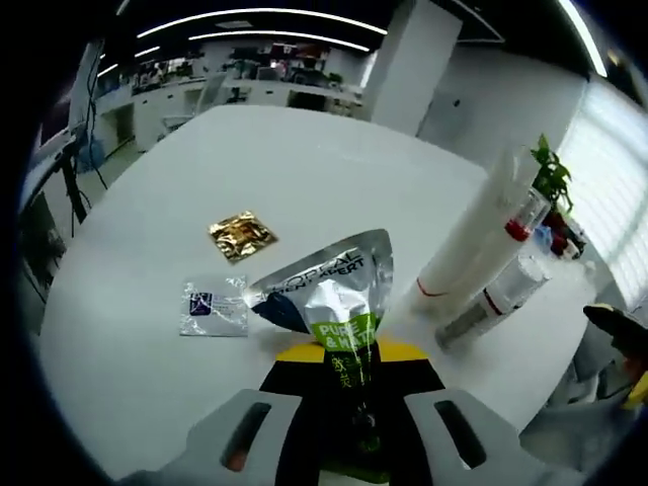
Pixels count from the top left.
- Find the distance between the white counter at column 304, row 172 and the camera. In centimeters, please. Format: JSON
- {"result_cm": 36.5}
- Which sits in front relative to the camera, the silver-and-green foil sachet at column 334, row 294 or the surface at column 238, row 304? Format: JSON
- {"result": "silver-and-green foil sachet at column 334, row 294"}
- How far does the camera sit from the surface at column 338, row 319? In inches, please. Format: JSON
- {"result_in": 4.1}
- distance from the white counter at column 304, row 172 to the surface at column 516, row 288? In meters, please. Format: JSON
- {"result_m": 0.359}
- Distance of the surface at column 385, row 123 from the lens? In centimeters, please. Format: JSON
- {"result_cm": 235.2}
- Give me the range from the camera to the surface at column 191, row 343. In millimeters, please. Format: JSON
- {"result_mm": 130}
